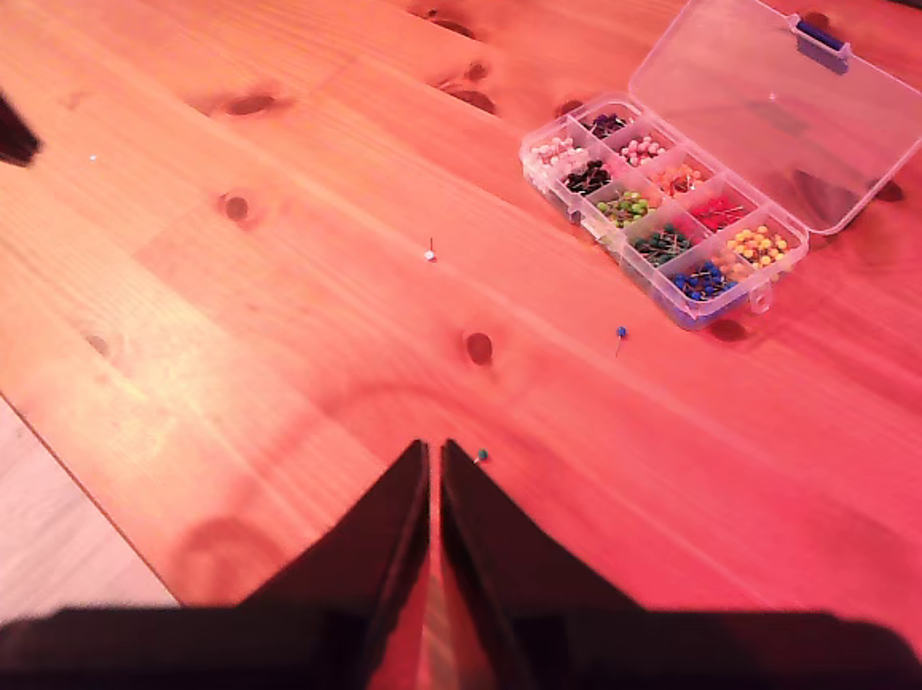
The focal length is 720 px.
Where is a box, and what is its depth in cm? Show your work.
Position in the image: (788, 131)
Edge pixels: (613, 257), (826, 35)
Size in pixels = √((826 - 613)² + (257 - 35)²) = 308 px
Real size ≈ 13.2 cm
Depth = focal length × real size / size in pixels = 720 × 13.2 / 308 = 30.9 cm
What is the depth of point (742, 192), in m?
0.32
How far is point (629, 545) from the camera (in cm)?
25.3
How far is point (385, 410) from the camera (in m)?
0.30
